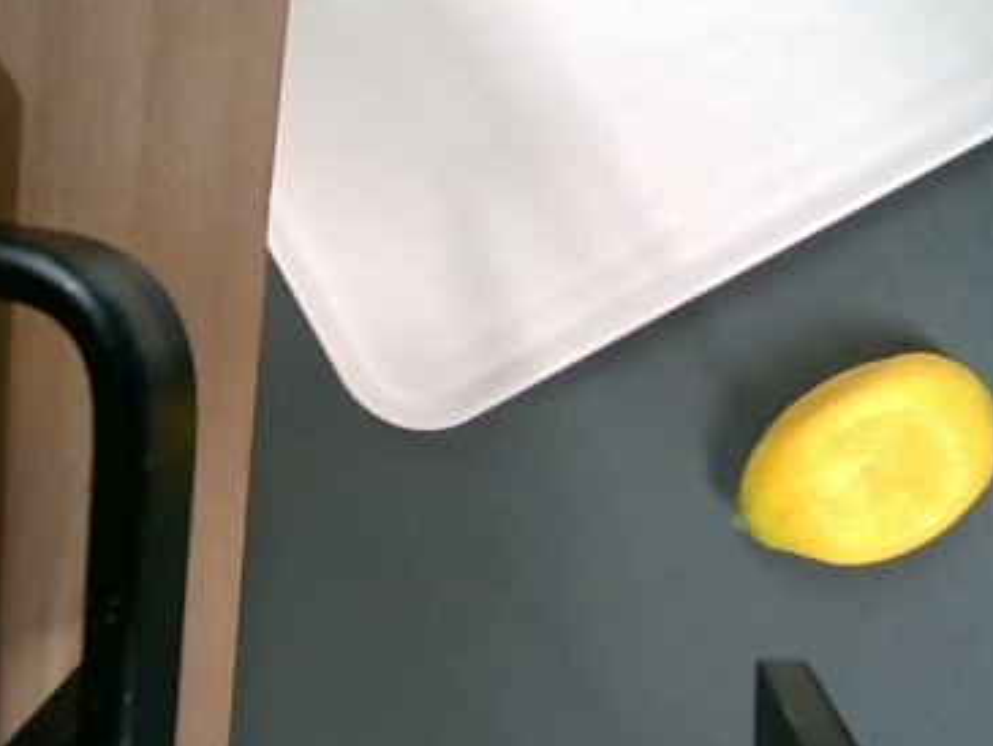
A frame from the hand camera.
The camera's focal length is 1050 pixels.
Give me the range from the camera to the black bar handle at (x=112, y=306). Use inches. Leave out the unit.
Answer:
4.7
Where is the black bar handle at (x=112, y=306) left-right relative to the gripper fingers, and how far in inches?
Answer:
1.4 left
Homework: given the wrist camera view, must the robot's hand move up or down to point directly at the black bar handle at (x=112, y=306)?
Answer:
up
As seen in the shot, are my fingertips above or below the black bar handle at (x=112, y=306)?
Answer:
below
